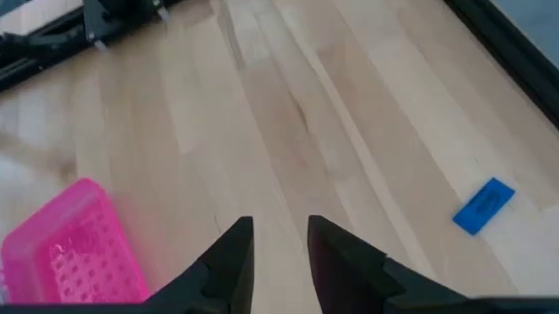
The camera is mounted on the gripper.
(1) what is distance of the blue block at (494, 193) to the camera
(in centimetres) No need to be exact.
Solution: 27
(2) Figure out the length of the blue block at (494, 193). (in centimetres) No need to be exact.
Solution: 5
